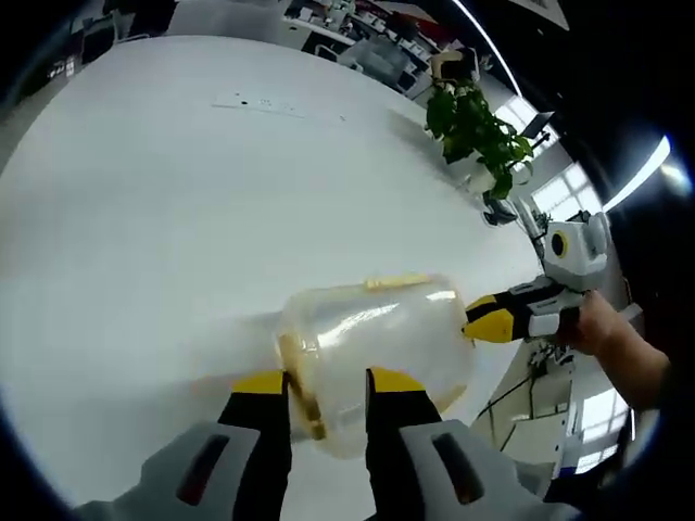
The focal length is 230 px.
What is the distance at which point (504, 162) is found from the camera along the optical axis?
459 millimetres

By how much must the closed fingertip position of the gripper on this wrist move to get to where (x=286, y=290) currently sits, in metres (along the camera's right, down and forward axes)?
(-0.045, -0.027, 0.073)

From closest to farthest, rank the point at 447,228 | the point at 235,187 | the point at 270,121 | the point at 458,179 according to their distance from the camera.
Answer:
the point at 235,187
the point at 270,121
the point at 447,228
the point at 458,179

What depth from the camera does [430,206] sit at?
405 millimetres

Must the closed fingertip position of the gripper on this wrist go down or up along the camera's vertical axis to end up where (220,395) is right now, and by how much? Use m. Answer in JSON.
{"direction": "down", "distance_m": 0.047}

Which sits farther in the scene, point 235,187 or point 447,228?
point 447,228

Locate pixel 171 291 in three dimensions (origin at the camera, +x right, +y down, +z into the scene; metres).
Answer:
(-0.133, 0.022, 0.144)

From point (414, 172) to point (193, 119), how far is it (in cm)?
41.6

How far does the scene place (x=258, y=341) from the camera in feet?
0.55

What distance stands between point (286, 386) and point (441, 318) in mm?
159

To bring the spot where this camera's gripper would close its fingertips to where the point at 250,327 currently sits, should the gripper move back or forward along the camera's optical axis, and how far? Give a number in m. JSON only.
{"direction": "forward", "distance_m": 0.044}

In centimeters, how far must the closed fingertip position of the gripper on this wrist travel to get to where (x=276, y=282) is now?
9.5

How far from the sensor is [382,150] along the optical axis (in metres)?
0.41

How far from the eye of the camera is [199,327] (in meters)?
0.15

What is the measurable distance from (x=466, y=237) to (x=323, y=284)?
372mm

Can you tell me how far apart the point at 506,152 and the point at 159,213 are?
2.332 ft

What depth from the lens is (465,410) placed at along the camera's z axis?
0.24 metres

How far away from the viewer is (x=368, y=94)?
0.57 metres

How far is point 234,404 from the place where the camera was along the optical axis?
69 millimetres

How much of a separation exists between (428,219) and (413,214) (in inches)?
1.62

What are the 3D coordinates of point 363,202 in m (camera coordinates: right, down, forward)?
(0.030, -0.082, 0.303)

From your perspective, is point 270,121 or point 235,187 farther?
point 270,121

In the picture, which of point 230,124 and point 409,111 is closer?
point 230,124

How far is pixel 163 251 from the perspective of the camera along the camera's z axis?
0.495 feet

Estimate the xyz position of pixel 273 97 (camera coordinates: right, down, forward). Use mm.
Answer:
(-122, -300, 323)

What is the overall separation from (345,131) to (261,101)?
0.16 meters

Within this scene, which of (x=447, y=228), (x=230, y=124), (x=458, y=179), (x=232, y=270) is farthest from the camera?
(x=458, y=179)
